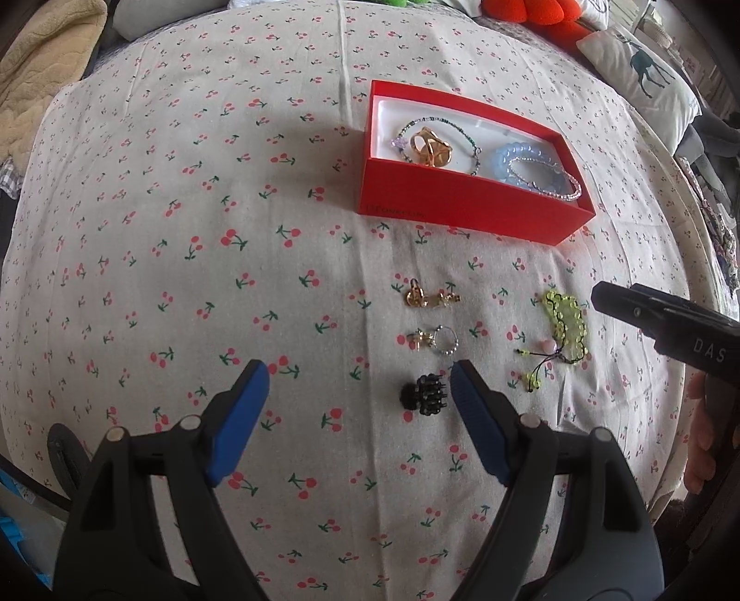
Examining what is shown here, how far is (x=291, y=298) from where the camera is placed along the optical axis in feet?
0.539

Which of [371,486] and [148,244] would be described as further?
[148,244]

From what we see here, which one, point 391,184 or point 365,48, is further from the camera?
point 365,48

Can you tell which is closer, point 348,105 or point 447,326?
point 447,326

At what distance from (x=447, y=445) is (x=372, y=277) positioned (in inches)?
4.50

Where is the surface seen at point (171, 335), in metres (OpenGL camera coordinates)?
(-0.116, -0.028, -0.148)

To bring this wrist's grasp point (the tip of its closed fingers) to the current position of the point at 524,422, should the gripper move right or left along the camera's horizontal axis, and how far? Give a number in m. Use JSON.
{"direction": "right", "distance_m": 0.050}

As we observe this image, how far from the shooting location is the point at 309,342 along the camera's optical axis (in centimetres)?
15.9

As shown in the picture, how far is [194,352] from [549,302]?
0.810ft

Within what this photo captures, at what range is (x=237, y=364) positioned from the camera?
0.150m

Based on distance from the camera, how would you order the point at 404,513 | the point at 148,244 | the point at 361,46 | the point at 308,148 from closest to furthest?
the point at 404,513, the point at 148,244, the point at 308,148, the point at 361,46

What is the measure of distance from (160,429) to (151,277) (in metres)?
0.101

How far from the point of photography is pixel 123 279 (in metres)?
0.154

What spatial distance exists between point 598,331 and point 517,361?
99 millimetres

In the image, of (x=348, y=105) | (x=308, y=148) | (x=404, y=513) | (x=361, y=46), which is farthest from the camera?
(x=361, y=46)

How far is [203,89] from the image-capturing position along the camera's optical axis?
0.717 ft

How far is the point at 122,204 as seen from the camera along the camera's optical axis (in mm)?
173

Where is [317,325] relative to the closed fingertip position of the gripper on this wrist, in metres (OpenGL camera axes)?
(-0.023, 0.015, -0.031)

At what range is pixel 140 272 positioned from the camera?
0.516 ft

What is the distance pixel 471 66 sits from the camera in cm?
26.6

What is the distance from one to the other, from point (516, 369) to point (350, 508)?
137mm

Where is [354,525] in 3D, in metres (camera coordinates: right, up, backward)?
(-0.002, -0.133, -0.121)

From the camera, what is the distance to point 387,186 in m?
0.164

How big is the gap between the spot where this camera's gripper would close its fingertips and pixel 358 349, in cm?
3.0

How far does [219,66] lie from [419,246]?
1.040 feet

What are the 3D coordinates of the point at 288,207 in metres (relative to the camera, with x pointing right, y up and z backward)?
(-0.047, 0.056, -0.183)

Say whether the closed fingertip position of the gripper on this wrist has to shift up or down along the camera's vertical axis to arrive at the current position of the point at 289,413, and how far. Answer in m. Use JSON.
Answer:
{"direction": "down", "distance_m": 0.034}
